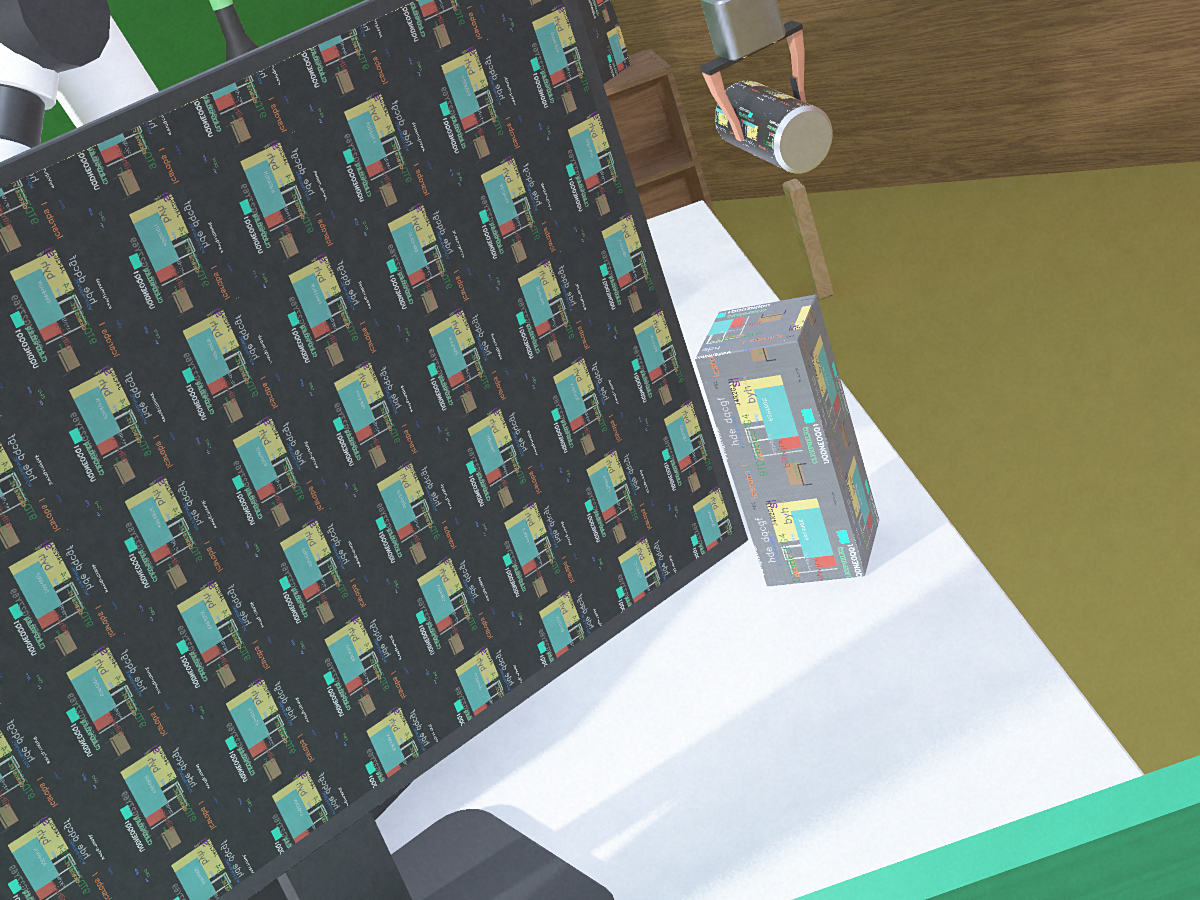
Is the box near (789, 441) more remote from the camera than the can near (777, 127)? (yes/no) no
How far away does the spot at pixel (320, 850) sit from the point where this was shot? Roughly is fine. Roughly 0.88 meters.
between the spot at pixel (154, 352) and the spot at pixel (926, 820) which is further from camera The spot at pixel (926, 820) sits farther back.
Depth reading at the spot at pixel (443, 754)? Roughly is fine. I'd estimate 0.90 meters.
